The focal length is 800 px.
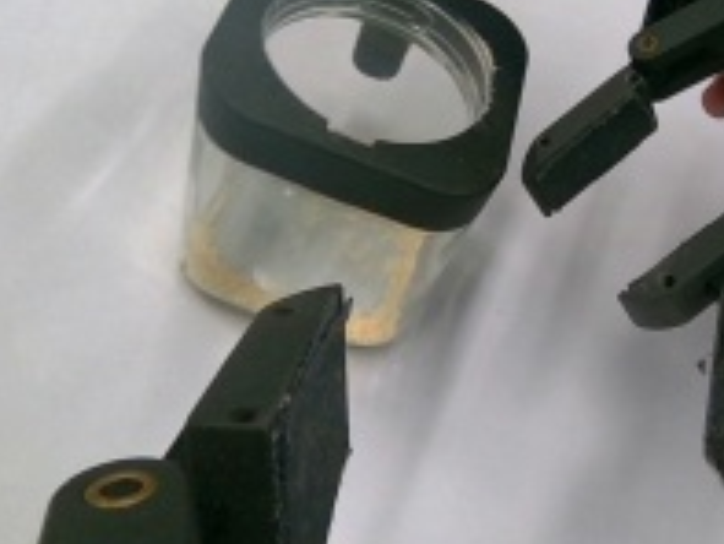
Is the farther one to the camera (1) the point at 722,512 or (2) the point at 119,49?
(2) the point at 119,49

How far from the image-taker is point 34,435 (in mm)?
212

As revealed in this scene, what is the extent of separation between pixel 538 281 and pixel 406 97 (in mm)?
93

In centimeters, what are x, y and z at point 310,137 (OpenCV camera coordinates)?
(-1.0, -2.9, 17.9)

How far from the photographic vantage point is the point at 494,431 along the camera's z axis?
0.245m

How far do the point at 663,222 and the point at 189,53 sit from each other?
0.191 metres

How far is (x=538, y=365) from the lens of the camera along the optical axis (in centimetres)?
26.3

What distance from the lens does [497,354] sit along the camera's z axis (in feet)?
0.858

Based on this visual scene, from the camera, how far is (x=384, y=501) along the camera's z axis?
22.4 cm

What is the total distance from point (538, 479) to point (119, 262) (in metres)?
0.142

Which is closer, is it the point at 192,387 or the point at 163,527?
the point at 163,527

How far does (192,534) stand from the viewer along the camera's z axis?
0.067 meters

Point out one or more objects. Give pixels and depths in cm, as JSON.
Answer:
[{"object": "jar", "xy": [343, 134], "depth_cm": 18.3}]

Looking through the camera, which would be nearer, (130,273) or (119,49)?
(130,273)

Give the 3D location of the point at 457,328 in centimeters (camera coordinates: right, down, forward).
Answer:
(3.2, 1.9, 26.2)

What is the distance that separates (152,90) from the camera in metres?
0.282

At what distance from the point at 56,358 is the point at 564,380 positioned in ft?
0.510

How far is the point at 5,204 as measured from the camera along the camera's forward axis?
245 mm
